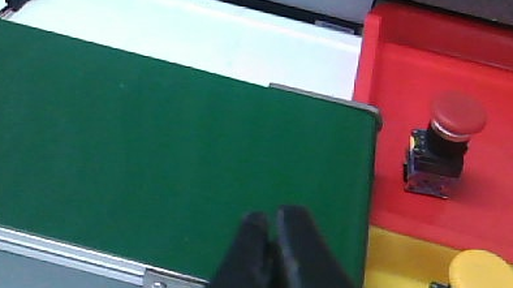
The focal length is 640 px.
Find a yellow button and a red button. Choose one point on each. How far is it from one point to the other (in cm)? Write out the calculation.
Yellow button: pixel (483, 282), depth ≈ 33.8 cm
Red button: pixel (460, 114), depth ≈ 43.2 cm
Difference across the image ≈ 8.5 cm
Depth difference = 43.2 - 33.8 = 9.4 cm
Distance = sqrt(difference across the image^2 + depth difference^2) = sqrt(8.5^2 + 9.4^2) = 12.7 cm
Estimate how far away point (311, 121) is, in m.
0.41
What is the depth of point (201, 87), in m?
0.42
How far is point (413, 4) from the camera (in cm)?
58.0
